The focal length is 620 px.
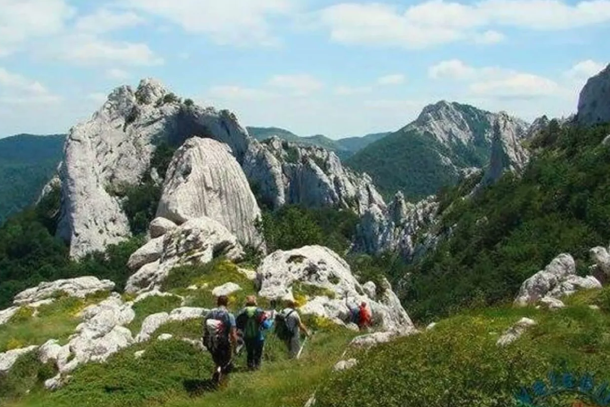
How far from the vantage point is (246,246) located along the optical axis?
5583cm

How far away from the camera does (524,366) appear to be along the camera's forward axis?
36.7 ft

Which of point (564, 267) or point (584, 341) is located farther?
point (564, 267)

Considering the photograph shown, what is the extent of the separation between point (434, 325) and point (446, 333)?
10.2ft

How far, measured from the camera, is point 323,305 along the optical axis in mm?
27704

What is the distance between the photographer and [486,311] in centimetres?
1933

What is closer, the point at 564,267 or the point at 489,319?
the point at 489,319

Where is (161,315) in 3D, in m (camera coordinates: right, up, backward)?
(-6.05, -4.73, -25.64)

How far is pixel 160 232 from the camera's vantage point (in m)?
60.3

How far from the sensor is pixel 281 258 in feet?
111

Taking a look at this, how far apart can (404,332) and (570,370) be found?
7717 mm

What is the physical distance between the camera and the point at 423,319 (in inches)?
2353

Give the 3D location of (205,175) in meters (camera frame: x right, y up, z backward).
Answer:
(-12.81, 3.59, -78.74)

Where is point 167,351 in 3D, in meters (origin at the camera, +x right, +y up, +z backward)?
(-4.51, -4.85, -19.93)

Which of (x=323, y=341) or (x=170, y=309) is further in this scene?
(x=170, y=309)

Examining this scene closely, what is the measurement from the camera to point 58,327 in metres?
29.9

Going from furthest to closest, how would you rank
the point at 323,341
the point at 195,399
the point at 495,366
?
the point at 323,341
the point at 195,399
the point at 495,366

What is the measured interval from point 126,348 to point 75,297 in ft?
55.6

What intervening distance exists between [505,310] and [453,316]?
1.56 m

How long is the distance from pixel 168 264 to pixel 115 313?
47.2 feet

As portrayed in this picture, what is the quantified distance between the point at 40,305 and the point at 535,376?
99.1 ft

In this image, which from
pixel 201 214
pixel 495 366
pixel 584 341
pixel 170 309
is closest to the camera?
pixel 495 366

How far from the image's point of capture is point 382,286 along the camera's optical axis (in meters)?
44.2
